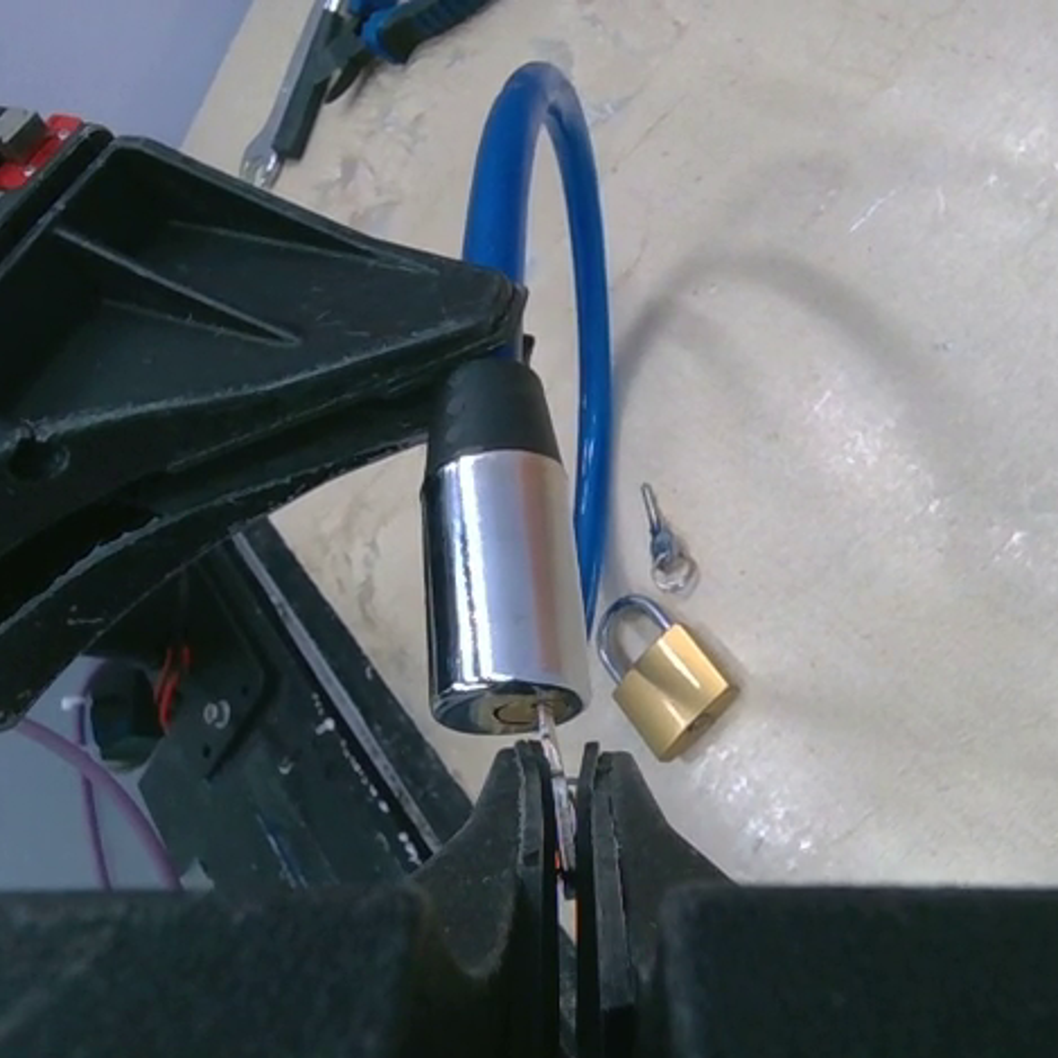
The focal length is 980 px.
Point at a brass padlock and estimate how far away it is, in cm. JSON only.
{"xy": [671, 689], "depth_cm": 33.0}
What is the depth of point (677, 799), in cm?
33.5
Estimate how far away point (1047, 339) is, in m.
0.29
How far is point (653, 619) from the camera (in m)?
0.35
